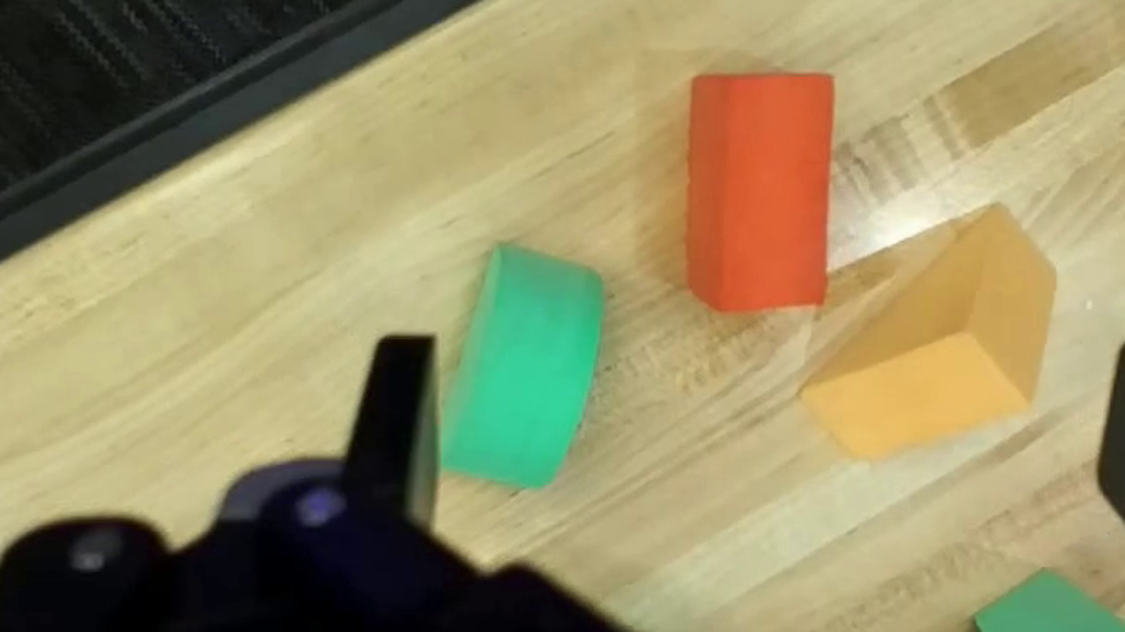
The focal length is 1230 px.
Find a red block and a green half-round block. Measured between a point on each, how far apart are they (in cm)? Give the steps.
Red block: at (761, 193), depth ≈ 38.6 cm
Green half-round block: at (529, 368), depth ≈ 38.1 cm
Difference across the image ≈ 9.1 cm
Depth difference = 38.6 − 38.1 = 0.5 cm
Total distance = √(difference across the image² + depth difference²) = √(9.1² + 0.5²) = 9.1 cm
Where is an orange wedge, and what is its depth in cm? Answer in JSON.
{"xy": [930, 361], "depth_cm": 40.6}
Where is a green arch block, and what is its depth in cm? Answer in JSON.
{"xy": [1067, 629], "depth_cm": 44.0}
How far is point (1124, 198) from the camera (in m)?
0.452
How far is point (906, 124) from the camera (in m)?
0.433
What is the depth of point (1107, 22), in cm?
44.0
